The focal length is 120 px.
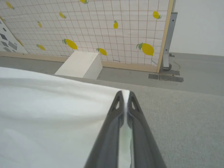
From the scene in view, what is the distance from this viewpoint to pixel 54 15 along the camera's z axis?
772mm

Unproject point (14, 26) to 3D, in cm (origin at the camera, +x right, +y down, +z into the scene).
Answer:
(-80.0, -47.3, 96.4)

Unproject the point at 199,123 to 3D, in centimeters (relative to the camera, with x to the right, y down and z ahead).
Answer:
(20.5, 9.2, 24.7)

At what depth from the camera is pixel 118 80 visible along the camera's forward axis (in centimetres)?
87.1

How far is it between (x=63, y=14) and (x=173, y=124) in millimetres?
860

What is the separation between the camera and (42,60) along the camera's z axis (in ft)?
3.978

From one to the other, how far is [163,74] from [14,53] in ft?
4.987

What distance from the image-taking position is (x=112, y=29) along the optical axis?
71.8 cm

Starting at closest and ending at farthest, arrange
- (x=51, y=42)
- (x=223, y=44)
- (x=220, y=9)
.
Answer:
(x=220, y=9), (x=223, y=44), (x=51, y=42)

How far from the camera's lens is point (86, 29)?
77.6 cm

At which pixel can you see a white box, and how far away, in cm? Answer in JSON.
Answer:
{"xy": [79, 64], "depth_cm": 84.8}

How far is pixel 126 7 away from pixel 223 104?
607mm

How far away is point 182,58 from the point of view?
2.893 ft

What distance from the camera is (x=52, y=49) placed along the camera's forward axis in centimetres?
103.7

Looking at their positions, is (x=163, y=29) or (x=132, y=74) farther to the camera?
(x=132, y=74)

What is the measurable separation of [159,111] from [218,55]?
877 mm

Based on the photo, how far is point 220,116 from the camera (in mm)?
251
